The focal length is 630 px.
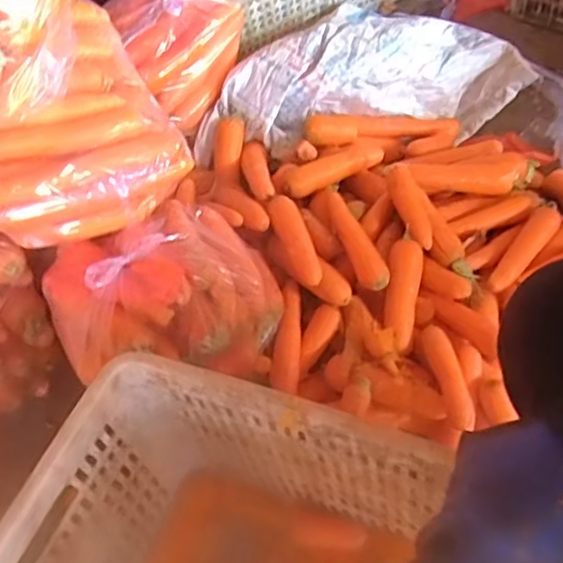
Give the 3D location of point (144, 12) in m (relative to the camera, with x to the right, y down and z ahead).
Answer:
(-0.240, -0.477, 1.097)

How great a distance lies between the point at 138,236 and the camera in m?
0.82

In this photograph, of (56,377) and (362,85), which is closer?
(56,377)

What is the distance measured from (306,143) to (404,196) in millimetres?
224

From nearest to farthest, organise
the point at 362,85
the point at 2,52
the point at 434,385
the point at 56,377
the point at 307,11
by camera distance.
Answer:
the point at 2,52, the point at 434,385, the point at 56,377, the point at 362,85, the point at 307,11

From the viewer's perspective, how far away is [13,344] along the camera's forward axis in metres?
0.94

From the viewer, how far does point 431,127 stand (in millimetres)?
1191

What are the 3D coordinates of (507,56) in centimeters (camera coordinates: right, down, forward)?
(45.8, -45.5, 121.6)

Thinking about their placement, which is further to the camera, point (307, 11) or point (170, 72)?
point (307, 11)

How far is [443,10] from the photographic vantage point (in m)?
1.58

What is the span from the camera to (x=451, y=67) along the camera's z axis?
120.5 centimetres

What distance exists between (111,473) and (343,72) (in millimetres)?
755

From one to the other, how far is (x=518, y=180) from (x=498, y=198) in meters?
0.06

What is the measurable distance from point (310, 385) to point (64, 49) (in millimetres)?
548

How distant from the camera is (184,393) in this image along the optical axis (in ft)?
2.27

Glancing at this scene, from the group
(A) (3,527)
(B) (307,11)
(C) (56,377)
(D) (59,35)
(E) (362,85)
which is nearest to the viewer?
(A) (3,527)

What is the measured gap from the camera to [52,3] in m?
0.72

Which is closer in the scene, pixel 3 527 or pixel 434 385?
pixel 3 527

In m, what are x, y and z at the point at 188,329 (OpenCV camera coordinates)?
(-0.111, 0.055, 0.788)

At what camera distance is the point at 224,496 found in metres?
0.84

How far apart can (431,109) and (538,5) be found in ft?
1.79

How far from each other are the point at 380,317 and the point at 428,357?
0.281 ft

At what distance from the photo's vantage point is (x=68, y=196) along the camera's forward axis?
2.422ft
